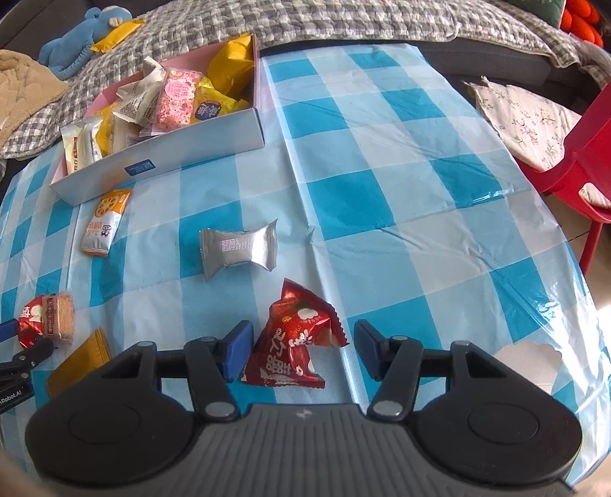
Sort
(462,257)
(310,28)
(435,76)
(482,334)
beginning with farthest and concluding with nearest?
(310,28) → (435,76) → (462,257) → (482,334)

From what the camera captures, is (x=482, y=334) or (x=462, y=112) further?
(x=462, y=112)

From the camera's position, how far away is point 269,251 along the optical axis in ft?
0.629

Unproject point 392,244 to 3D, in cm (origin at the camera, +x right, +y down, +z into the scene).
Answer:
(6.3, -1.1, 19.5)

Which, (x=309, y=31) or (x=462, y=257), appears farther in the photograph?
(x=309, y=31)

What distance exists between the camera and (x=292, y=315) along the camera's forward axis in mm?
134

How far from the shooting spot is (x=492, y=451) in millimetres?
36

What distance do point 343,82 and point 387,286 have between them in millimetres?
245

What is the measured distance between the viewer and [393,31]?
32.1 cm

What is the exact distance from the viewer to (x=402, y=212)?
0.671 ft

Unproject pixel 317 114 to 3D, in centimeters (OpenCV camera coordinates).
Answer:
(1.5, -14.5, 25.8)

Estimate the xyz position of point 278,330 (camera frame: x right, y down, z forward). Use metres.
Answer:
(-0.012, 0.033, 0.132)

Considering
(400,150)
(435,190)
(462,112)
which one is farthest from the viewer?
(462,112)

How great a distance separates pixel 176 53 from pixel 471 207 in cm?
43.7

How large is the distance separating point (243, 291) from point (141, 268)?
9.5cm

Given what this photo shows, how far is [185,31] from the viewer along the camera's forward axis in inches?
12.05

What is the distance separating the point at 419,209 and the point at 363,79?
7.53 inches

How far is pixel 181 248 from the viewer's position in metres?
0.211

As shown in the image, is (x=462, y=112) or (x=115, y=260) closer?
(x=115, y=260)

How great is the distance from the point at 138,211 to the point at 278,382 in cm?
20.4

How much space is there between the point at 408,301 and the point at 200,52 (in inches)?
15.33

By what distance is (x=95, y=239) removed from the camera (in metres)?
0.221

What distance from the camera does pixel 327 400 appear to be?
6.20 inches
